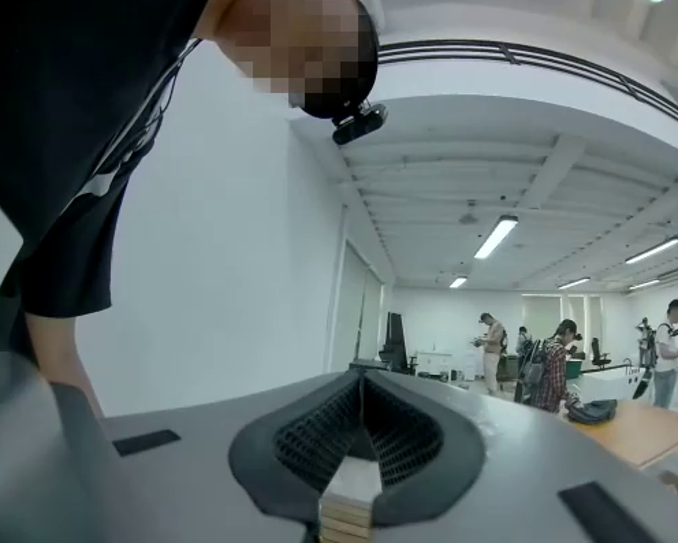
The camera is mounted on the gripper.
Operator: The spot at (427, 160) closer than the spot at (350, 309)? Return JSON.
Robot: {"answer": true}
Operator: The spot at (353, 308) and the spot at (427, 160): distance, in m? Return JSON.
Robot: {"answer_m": 2.37}
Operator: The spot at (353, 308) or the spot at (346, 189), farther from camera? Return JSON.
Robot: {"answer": "spot at (353, 308)"}
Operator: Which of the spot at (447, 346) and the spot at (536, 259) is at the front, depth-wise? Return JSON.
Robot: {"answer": "spot at (536, 259)"}
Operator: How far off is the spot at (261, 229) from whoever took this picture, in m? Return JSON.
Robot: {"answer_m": 1.06}
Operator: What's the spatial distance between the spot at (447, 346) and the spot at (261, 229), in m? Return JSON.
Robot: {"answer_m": 5.12}
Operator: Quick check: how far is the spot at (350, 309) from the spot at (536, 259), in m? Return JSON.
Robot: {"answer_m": 3.78}
